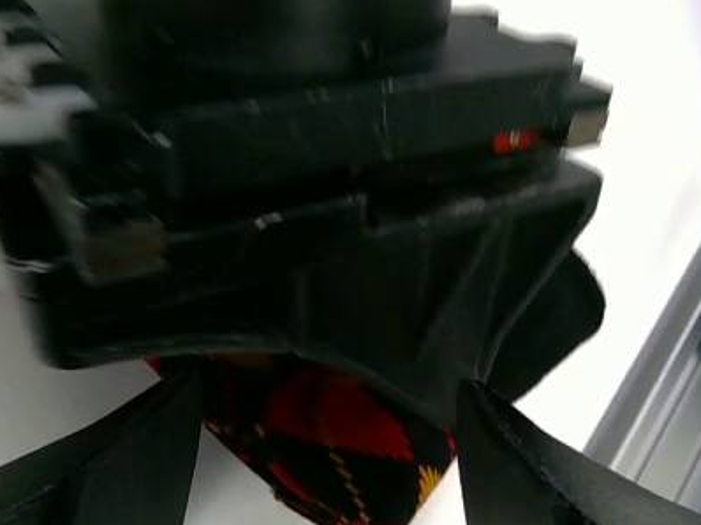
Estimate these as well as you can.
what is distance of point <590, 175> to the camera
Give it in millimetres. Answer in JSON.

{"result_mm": 131}

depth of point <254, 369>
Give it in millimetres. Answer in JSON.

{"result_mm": 171}

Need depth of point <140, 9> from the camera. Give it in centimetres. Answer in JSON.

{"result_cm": 9.6}

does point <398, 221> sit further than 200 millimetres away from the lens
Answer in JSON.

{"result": false}

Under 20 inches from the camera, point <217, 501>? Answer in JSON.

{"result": true}

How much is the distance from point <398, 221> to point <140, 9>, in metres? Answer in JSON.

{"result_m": 0.048}

